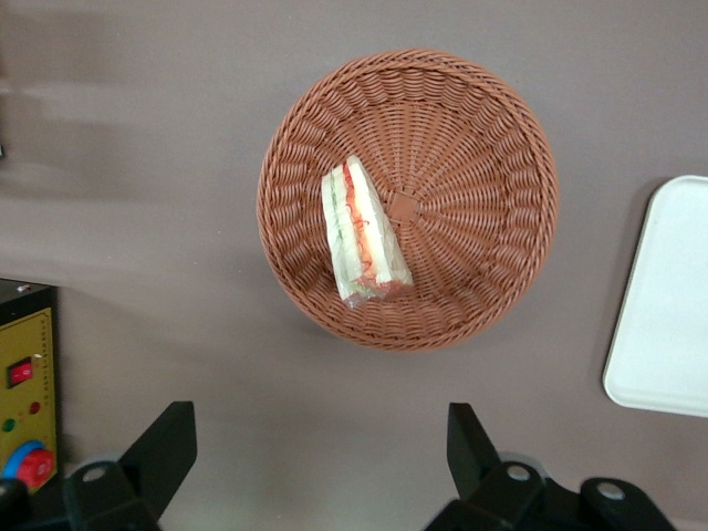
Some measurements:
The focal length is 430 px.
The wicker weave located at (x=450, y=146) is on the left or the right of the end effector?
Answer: Right.
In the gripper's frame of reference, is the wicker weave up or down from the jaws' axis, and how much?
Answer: 5.2 in up.
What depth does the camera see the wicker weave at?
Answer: 17.3 in.
